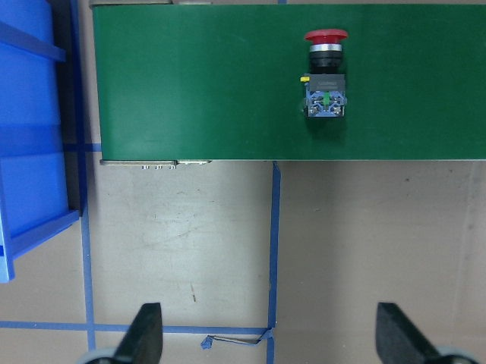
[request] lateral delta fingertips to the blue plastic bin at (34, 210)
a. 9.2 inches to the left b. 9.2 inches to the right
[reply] a. 9.2 inches to the left
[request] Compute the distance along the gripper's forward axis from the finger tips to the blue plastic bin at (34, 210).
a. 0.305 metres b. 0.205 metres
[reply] b. 0.205 metres
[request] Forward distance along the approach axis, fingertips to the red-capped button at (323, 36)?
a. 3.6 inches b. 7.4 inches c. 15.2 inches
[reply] b. 7.4 inches
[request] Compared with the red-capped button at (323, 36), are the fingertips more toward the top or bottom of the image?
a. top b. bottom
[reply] b. bottom
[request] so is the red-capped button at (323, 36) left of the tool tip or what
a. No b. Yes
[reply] a. No
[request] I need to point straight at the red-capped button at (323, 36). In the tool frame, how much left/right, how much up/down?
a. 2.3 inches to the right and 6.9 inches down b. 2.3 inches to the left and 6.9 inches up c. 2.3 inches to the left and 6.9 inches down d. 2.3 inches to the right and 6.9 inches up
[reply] d. 2.3 inches to the right and 6.9 inches up
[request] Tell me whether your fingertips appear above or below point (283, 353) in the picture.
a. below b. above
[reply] b. above
